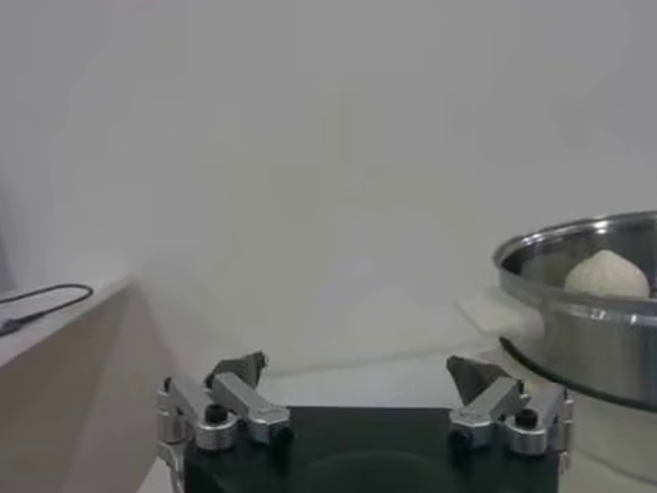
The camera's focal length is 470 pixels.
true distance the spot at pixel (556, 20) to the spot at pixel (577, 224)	339 mm
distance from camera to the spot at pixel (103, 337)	754 mm
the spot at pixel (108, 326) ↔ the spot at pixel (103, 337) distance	21 mm
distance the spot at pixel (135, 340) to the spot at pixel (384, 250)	418 mm
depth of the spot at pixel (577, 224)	505 mm
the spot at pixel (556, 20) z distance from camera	663 mm
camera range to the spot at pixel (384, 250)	711 mm
